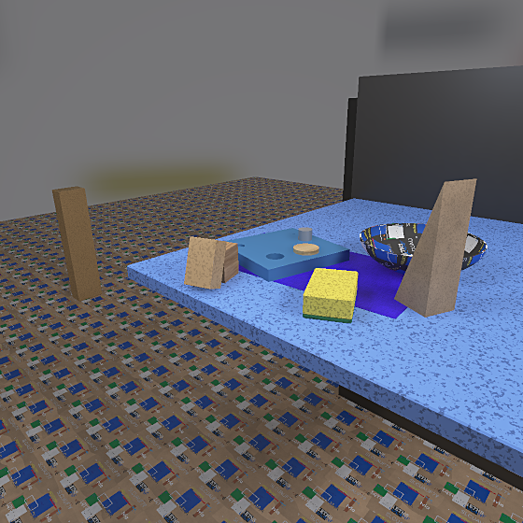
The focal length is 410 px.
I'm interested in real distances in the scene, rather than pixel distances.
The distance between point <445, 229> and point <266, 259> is 32.6 cm.
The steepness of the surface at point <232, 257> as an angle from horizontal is 90°.
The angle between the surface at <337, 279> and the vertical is 90°.
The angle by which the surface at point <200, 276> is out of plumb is 20°.
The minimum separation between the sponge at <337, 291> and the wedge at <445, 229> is 5.9 cm.
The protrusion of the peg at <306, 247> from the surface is 0.8 cm.
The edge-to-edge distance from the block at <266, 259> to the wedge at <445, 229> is 17.1 cm.
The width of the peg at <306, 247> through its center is 5.1 cm.
